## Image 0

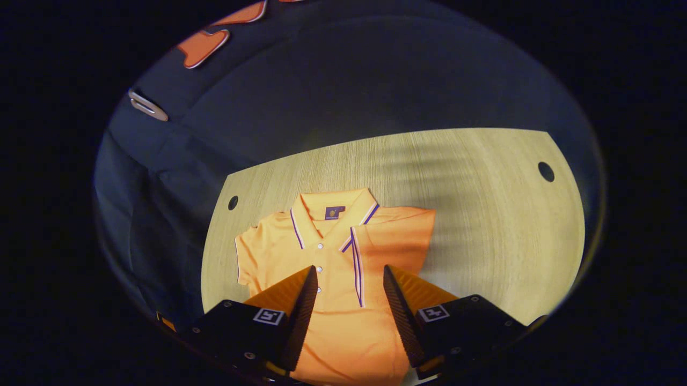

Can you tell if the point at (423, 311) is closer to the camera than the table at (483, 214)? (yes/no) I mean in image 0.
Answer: Yes.
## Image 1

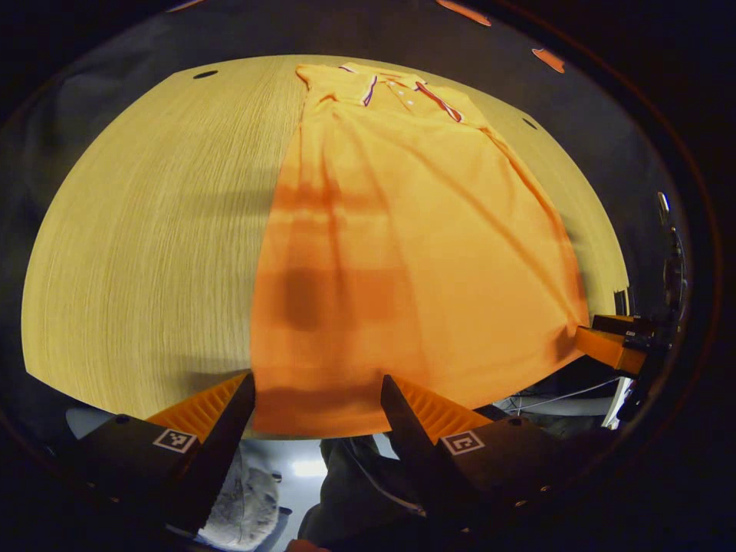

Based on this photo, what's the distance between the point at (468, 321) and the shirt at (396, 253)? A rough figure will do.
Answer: 9 cm.
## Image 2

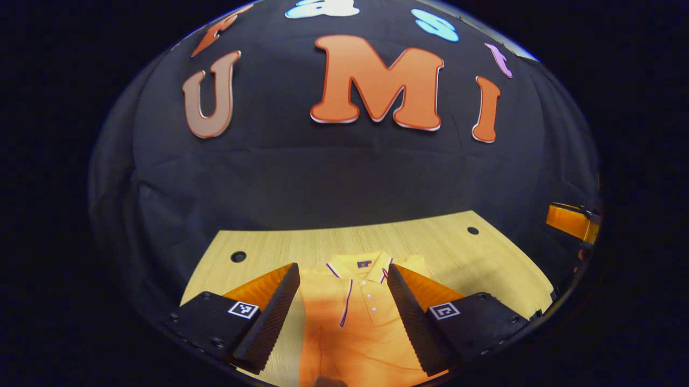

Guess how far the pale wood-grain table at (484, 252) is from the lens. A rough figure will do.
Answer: 43 cm.
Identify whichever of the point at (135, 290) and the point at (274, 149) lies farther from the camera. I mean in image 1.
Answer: The point at (274, 149).
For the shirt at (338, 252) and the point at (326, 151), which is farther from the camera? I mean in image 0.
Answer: The point at (326, 151).
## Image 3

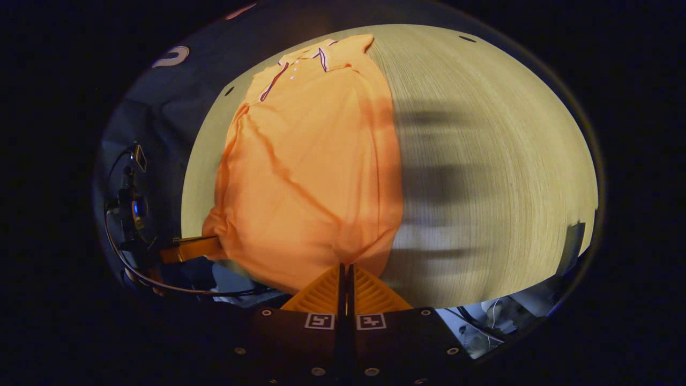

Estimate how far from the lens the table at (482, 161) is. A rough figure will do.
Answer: 13 cm.
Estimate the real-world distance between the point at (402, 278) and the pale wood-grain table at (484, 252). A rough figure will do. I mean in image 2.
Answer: 57 cm.
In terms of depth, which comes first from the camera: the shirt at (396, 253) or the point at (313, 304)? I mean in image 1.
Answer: The point at (313, 304).
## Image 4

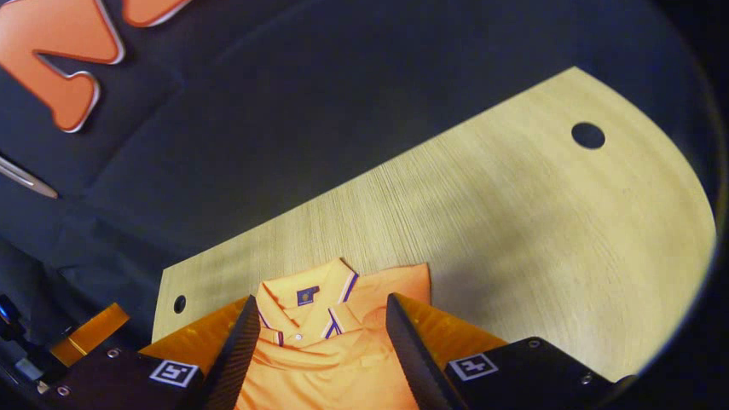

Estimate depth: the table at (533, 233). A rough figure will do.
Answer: 28 cm.
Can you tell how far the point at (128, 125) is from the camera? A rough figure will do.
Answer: 24 cm.
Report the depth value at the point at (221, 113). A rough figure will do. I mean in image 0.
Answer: 26 cm.
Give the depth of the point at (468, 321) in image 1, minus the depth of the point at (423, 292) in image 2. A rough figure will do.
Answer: 10 cm.
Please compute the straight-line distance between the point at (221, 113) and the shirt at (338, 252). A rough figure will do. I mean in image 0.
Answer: 40 cm.
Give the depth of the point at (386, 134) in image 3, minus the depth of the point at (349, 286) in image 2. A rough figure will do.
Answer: -19 cm.
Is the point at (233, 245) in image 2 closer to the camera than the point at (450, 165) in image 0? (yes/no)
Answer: No.
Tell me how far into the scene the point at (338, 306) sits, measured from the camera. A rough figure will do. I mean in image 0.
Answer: 22 cm.
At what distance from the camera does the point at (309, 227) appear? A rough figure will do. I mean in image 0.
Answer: 31 cm.
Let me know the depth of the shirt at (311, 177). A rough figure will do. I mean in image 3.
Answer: 19 cm.
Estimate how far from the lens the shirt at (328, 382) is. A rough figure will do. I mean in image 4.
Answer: 26 cm.
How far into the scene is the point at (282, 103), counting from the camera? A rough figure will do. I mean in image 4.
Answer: 30 cm.
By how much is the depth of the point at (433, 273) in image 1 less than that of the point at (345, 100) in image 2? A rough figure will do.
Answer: 17 cm.
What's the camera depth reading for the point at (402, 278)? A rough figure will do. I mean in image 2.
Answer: 12 cm.
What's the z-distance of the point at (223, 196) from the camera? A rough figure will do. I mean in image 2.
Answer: 46 cm.
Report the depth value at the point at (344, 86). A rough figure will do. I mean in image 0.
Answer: 23 cm.
